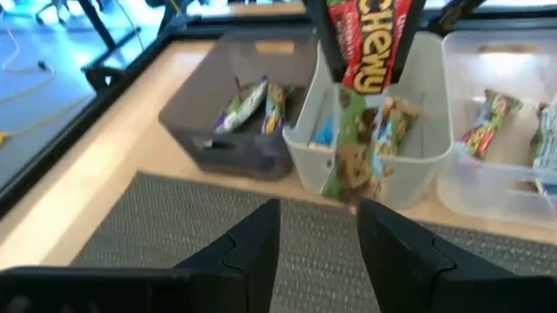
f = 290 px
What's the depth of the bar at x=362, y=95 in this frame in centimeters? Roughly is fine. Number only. 11
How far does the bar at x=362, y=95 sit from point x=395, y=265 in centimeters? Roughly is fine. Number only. 6
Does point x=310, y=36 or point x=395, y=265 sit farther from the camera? point x=310, y=36
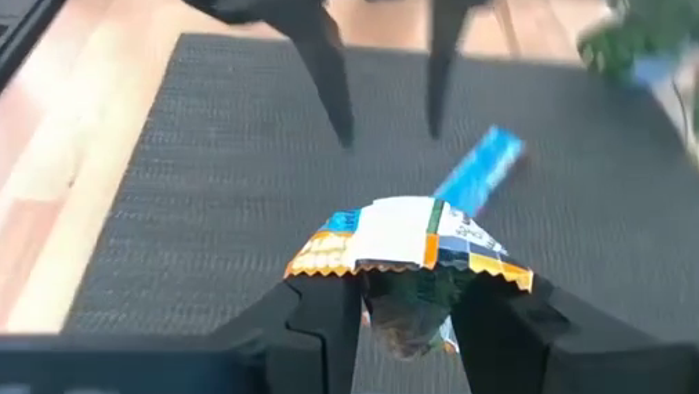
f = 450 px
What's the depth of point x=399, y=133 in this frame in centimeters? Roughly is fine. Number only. 39
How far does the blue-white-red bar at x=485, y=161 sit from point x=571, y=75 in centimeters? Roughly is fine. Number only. 19
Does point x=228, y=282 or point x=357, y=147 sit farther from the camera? point x=357, y=147
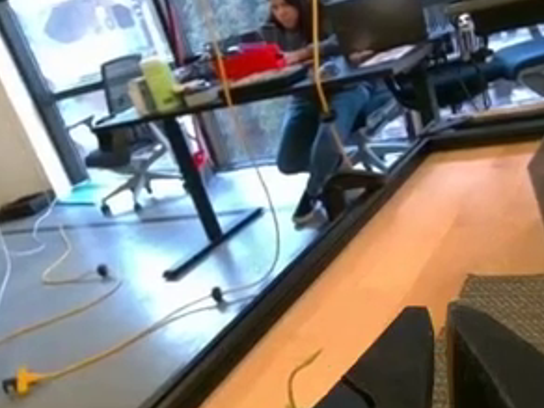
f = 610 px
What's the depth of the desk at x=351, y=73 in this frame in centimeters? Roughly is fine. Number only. 209
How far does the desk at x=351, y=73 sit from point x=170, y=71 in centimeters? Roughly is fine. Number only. 82
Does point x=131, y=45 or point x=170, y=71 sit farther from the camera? point x=131, y=45
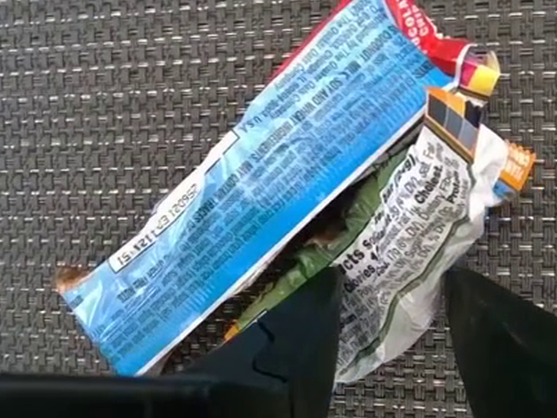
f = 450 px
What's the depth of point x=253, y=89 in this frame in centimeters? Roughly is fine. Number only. 12
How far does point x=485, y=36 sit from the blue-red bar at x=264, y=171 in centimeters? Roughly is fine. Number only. 6
